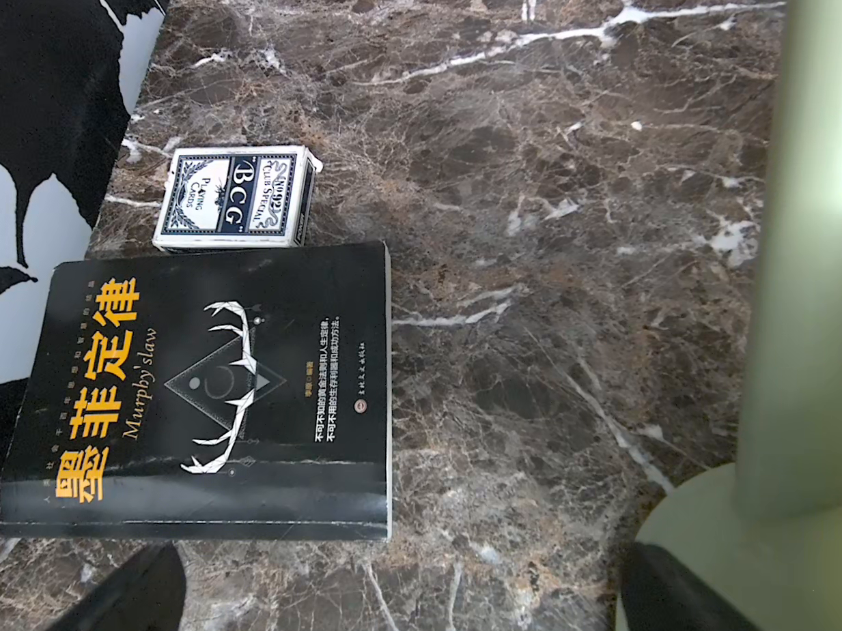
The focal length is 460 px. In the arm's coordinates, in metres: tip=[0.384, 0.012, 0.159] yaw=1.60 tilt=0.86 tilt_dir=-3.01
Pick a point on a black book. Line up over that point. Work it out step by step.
Black book: pixel (207, 410)
Spot straight below the gripper: (433, 529)
Gap right in the picture ≈ -0.118 m
Gap up in the picture ≈ 0.055 m
Picture right, in the arm's axes = (cos(yaw), sin(yaw)) = (cos(1.60), sin(1.60)) = (-0.029, 1.000)
Picture up, in the arm's axes = (-sin(yaw), cos(yaw)) = (-1.000, -0.029)
Move = gap right × picture right + gap up × picture up = -0.118 × (-0.029, 1.000) + 0.055 × (-1.000, -0.029) = (-0.052, -0.120) m
Target = tip + move = (0.384, 0.012) + (-0.052, -0.120) = (0.332, -0.108) m
Distance to move = √((-0.052)² + (-0.120)²) = 0.131 m
Lined up before moving (within 0.02 m)? 0.131 ≥ 0.02, so no
